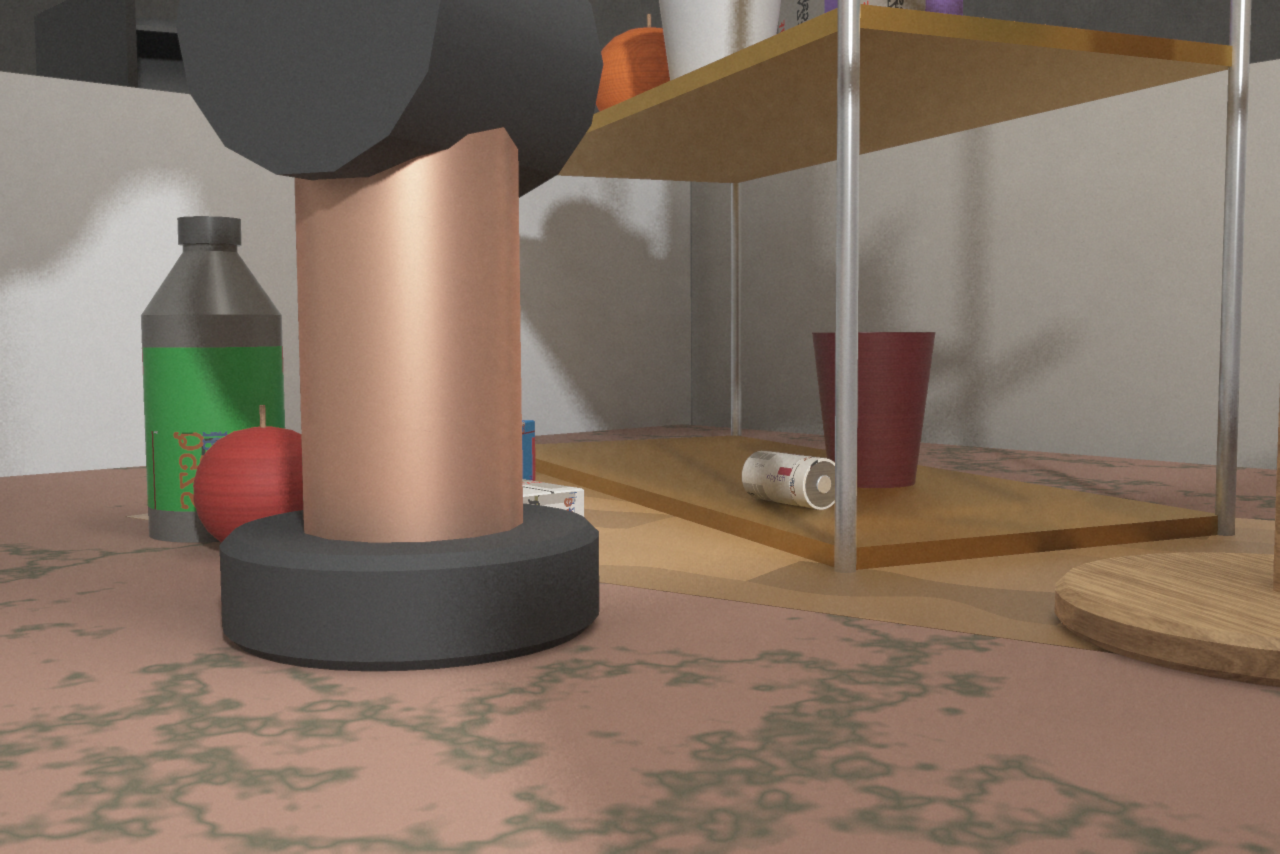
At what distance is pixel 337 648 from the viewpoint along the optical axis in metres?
0.371

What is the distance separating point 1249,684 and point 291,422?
816mm

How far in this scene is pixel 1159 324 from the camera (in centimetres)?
96.0

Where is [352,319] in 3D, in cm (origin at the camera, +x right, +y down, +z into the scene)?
(-9.0, -3.3, 39.1)

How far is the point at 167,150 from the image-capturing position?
947 millimetres

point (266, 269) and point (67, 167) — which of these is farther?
point (266, 269)

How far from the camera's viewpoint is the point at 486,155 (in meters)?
0.400

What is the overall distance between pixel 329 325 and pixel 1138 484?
0.585 meters

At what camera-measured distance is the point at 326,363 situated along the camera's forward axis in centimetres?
39.6

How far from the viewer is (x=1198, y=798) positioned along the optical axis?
0.270 meters

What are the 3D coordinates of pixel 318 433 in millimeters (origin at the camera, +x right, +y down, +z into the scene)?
(-103, 2, 402)

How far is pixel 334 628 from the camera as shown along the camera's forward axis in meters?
0.371

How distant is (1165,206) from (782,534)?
55.1 cm

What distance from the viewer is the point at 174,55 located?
88.13 inches

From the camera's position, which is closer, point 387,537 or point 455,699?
point 455,699

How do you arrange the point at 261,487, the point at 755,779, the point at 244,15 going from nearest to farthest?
the point at 755,779, the point at 244,15, the point at 261,487

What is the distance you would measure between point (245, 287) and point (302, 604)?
284 millimetres
